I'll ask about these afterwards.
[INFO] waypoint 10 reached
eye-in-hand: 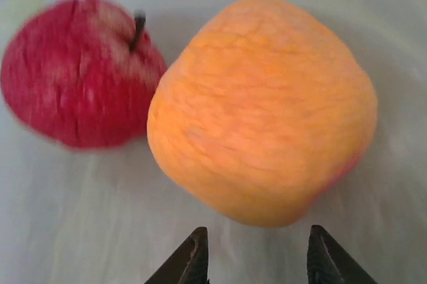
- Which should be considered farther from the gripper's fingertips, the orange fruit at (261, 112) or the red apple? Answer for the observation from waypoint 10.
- The red apple
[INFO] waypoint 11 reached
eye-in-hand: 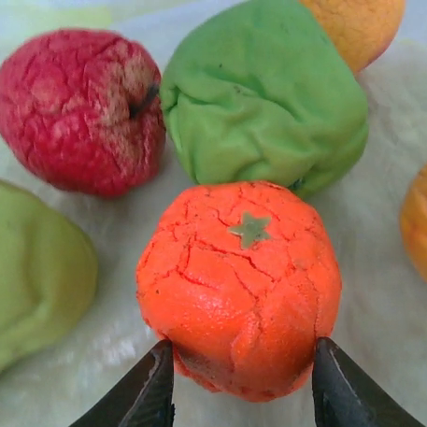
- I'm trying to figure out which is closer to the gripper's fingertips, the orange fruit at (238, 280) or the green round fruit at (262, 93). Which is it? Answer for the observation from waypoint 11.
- The orange fruit
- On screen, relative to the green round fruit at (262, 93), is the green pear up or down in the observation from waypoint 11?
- Down
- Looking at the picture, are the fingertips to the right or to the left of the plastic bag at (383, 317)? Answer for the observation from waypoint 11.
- Left
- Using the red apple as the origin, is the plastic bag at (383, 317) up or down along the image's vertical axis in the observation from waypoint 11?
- Down
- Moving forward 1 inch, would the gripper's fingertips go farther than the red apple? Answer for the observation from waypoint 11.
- Nope
